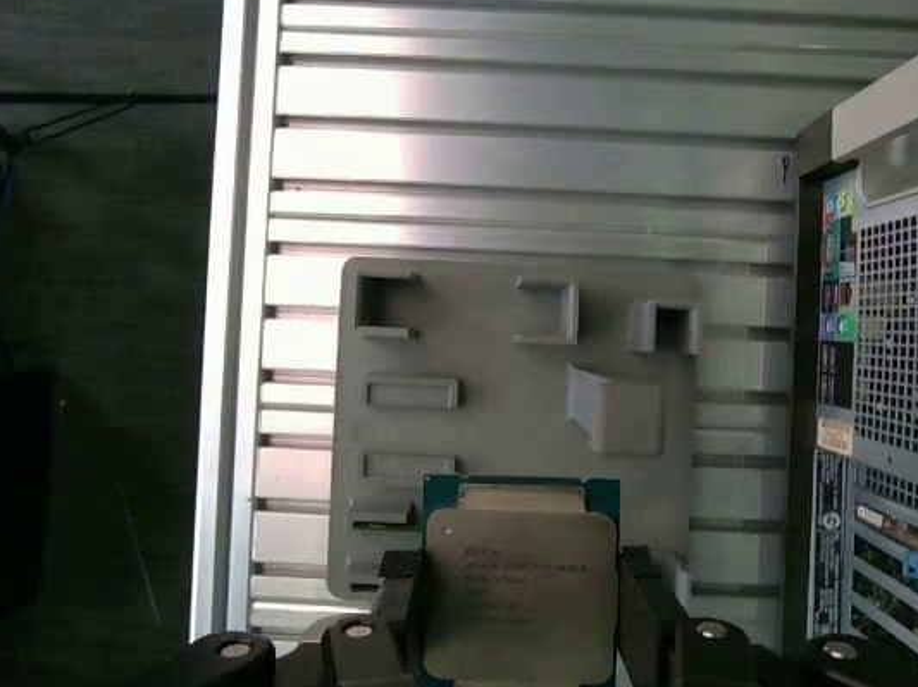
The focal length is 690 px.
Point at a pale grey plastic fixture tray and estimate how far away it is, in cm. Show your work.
Location: (479, 367)
Opposite edges: (335, 427), (691, 433)
Size in pixels = sqrt((691 - 335)^2 + (433 - 427)^2) = 356 px
Actual size ≈ 21.7 cm
Distance from the camera = focal length * actual size / size in pixels = 690 * 21.7 / 356 = 42.1 cm
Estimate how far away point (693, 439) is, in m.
0.423
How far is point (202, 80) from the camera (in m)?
1.297
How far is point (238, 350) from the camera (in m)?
0.431
